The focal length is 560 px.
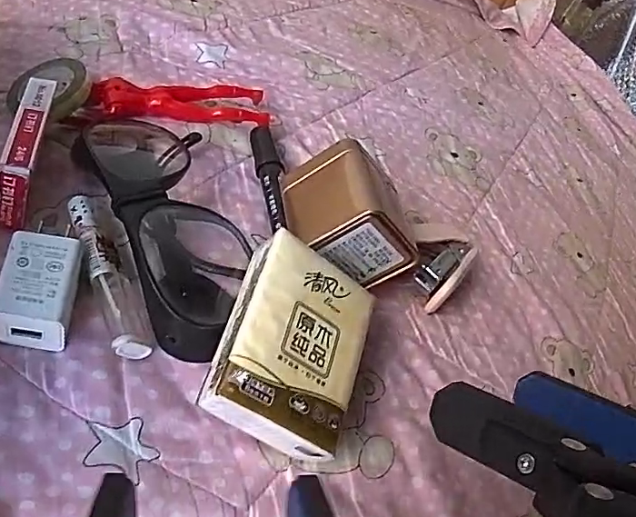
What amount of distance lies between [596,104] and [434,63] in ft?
1.061

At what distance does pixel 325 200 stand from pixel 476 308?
0.405ft

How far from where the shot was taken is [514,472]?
5.34 inches

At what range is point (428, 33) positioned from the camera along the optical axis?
60.9 cm

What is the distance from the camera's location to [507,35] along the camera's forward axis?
76.6 centimetres

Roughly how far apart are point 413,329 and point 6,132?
24.1 cm

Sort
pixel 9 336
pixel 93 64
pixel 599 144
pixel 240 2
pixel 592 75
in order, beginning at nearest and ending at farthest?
1. pixel 9 336
2. pixel 93 64
3. pixel 240 2
4. pixel 599 144
5. pixel 592 75

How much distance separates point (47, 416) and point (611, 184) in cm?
59.5

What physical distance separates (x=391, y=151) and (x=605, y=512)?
32.0 centimetres

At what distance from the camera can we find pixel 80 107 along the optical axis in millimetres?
286

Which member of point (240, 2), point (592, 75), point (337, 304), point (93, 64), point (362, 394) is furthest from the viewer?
point (592, 75)

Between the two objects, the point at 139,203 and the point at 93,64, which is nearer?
the point at 139,203

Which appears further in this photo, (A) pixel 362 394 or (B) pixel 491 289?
(B) pixel 491 289

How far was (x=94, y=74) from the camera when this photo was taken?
12.56 inches

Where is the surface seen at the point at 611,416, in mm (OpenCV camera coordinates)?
(108, 51, 176)

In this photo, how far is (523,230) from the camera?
1.325ft

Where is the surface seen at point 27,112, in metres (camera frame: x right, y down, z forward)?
(-0.129, -0.072, 0.227)

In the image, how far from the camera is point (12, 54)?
1.008 feet

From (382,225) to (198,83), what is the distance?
0.185m

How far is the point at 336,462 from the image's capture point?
0.712ft

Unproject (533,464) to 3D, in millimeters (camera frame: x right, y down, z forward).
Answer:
(58, 50, 130)

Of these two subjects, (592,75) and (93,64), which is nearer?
(93,64)

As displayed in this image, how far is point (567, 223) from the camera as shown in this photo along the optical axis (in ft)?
1.472
